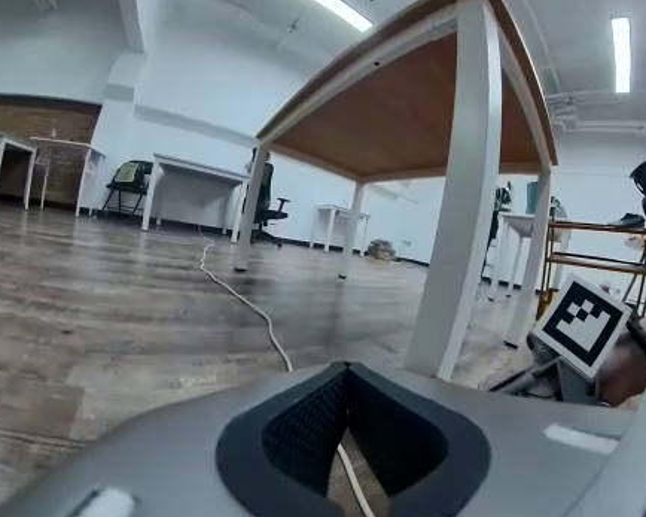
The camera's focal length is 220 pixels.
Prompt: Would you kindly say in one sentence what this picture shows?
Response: It shows a floor-level view of a room with tables, chairs and a white cable on the floor, seen from behind a grey and black device.

Prompt: What's the distance to the spot at pixel (493, 173) from the camera position, in m? Leave out the unit.
Response: 0.21

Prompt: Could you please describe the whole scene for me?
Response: The view is from low down in a large room with white walls, a wood-look floor and bright ceiling lights. A table with white legs and a brown underside looms overhead, while more tables and chairs stand further back. A white cable runs across the floor, and a black-and-white square marker sits on the right.

Prompt: closer one? the spot at pixel (247, 88) / the point located at (392, 102)
Response: point located at (392, 102)

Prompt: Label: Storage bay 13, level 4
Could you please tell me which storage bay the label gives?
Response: Bay 13

Prompt: At what distance from the camera does the spot at pixel (331, 274) appear, in m? Leave out the unit.
Response: 1.57

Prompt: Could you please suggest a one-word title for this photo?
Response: Workspace

